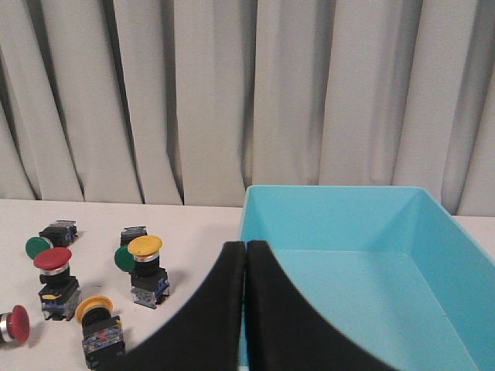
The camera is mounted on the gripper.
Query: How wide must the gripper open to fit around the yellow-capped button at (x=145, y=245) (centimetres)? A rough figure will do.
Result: 4
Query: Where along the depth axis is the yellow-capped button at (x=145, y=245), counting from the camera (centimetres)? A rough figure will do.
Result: 44
